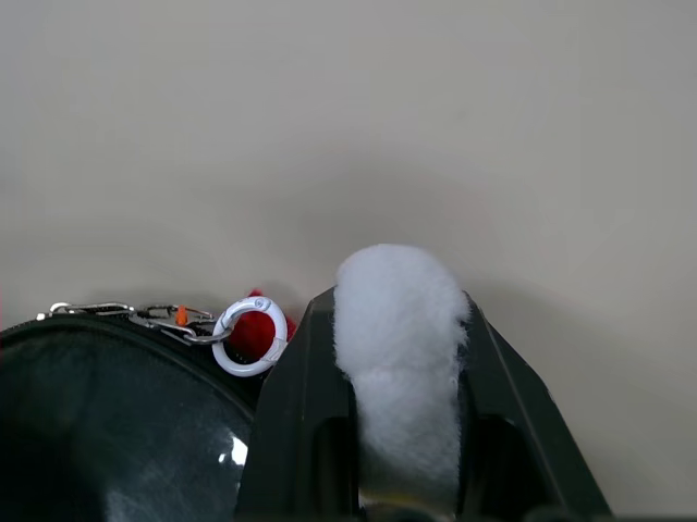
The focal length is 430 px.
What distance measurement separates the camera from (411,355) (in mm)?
63

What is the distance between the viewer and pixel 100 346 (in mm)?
122

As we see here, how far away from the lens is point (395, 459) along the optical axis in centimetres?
6.1

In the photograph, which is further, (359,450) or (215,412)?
(215,412)

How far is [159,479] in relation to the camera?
112mm

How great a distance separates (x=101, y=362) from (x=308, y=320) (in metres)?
0.082

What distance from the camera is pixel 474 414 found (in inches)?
2.26

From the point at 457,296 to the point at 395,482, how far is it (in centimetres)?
3.0

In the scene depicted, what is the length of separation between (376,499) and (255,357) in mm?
67

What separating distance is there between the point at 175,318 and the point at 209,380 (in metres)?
0.029

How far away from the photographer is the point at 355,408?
60mm

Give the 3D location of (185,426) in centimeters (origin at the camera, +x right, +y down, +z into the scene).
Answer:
(-4.2, 4.4, 11.4)

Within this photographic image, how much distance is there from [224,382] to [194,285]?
45mm

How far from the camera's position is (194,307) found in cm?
14.2

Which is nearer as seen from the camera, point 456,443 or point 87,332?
point 456,443

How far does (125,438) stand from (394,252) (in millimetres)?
95

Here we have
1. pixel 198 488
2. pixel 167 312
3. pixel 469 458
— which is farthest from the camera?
pixel 167 312

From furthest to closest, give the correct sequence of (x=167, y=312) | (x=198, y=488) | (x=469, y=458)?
(x=167, y=312) → (x=198, y=488) → (x=469, y=458)

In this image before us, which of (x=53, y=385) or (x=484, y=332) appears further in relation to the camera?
(x=53, y=385)

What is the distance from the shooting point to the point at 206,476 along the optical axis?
0.109 m

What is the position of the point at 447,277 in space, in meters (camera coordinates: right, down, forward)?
(0.018, 0.003, 0.075)

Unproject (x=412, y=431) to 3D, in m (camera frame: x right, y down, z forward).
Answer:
(0.010, 0.024, 0.061)

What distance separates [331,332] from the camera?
7.0 centimetres
